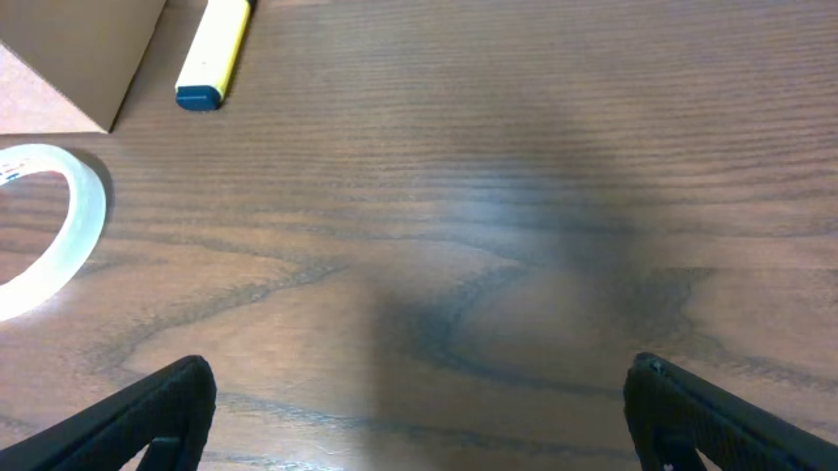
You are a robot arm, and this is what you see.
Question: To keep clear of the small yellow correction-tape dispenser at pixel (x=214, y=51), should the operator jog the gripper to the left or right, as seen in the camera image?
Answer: Right.

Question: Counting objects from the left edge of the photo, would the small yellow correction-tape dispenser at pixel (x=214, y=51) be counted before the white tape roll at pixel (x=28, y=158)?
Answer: No.

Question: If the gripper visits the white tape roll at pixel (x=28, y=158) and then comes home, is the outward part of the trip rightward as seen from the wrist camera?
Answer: No.

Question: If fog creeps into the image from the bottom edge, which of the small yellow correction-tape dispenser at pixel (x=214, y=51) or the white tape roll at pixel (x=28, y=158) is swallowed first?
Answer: The white tape roll.

